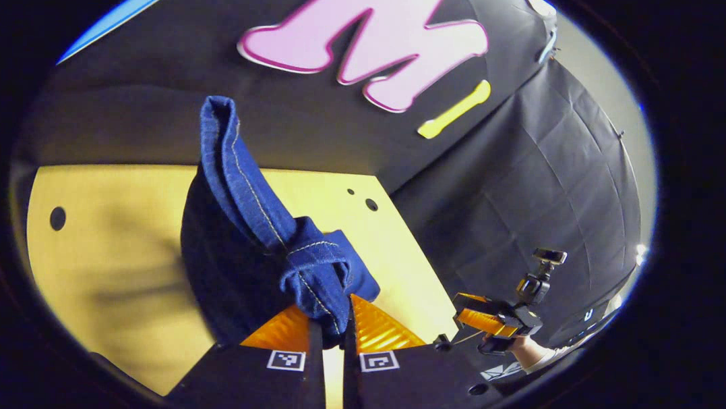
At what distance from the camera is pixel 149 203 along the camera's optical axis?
0.25 m

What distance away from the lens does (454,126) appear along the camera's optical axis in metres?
0.57

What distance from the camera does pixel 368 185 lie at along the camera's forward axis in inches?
30.53

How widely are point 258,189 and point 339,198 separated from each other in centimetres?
52.5

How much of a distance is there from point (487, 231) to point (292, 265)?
962 millimetres

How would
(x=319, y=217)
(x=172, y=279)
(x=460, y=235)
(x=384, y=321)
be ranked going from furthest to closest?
(x=460, y=235)
(x=319, y=217)
(x=172, y=279)
(x=384, y=321)

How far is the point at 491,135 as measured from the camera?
27.95 inches

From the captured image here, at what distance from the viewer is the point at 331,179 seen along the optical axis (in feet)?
2.12

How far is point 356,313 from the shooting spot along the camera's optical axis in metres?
0.11

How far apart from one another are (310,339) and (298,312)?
26mm

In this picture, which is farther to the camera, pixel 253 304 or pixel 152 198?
pixel 152 198

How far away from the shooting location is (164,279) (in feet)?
0.70

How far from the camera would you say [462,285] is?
0.96m

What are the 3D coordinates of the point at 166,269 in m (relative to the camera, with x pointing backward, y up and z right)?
(-0.226, -0.127, -0.313)

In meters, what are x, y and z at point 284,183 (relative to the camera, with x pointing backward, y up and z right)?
(-0.509, 0.058, -0.196)

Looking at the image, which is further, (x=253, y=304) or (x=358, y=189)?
(x=358, y=189)

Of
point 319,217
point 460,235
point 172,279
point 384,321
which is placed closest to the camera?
point 384,321

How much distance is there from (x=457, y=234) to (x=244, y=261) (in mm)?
957

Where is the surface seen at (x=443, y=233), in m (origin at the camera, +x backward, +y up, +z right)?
(-0.946, -0.151, 0.378)

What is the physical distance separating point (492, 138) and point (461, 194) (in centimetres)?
30.0

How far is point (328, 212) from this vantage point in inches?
22.39

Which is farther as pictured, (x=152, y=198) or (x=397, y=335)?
(x=152, y=198)

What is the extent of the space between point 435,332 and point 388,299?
0.28 meters
